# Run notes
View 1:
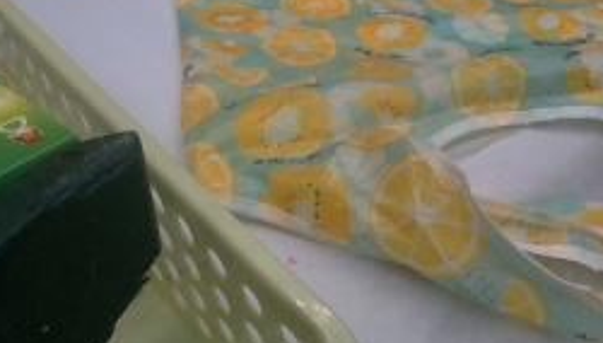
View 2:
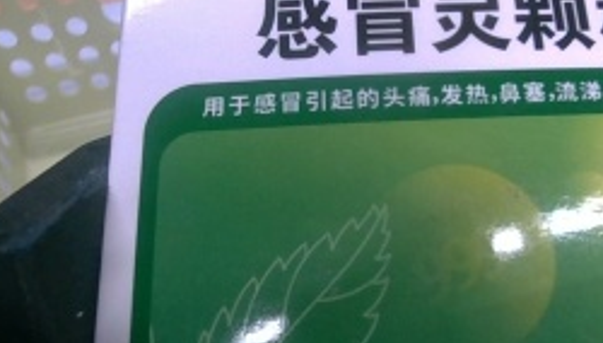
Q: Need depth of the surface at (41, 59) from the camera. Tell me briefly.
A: It's roughly 0.275 m from the lens.
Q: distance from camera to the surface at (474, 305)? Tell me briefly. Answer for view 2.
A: Roughly 0.068 m.
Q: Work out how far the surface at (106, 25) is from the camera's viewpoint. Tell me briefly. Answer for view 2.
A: It's roughly 0.274 m from the lens.
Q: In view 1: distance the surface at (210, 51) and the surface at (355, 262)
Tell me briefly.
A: Approximately 0.167 m.
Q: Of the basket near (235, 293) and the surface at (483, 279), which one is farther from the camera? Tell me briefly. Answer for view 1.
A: It's the surface at (483, 279).
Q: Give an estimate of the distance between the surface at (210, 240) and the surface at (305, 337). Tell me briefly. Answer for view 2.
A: ~0.019 m
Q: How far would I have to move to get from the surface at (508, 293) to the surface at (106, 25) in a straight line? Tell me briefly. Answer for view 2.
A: Around 0.255 m, point to point.
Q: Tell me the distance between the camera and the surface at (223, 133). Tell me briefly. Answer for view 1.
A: About 0.258 m.
